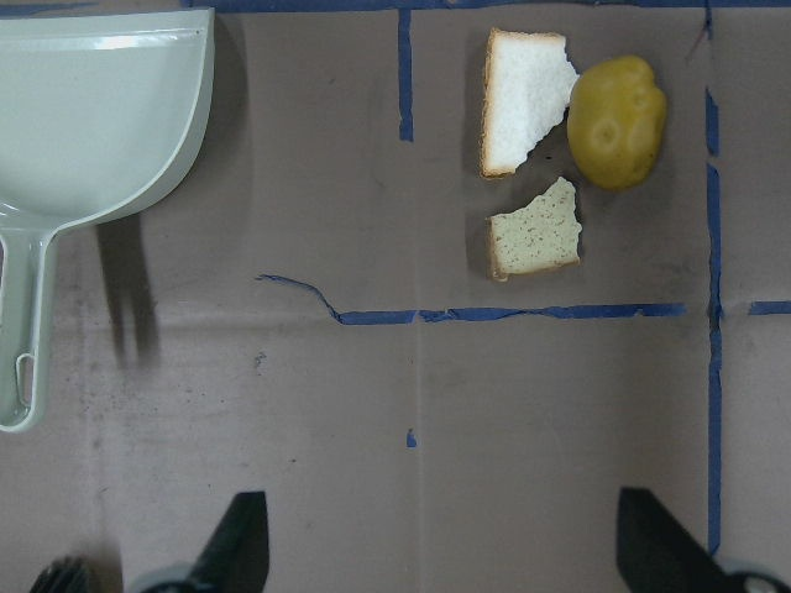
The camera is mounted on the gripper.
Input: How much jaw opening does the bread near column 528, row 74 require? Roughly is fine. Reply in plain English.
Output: roughly 6 centimeters
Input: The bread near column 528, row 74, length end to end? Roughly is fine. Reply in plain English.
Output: My estimate is 9 centimeters.
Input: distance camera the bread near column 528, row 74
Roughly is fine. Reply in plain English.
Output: Looks like 42 centimeters.
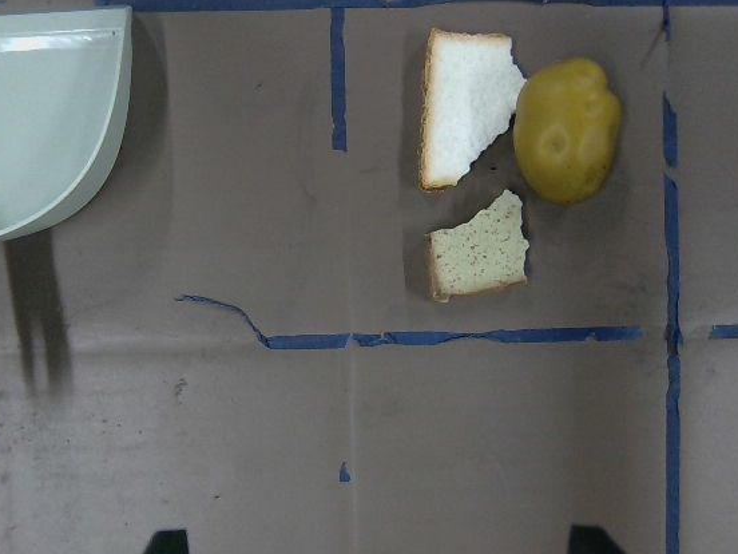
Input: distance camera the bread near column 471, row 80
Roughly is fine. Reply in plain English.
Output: Looks like 42 centimeters.
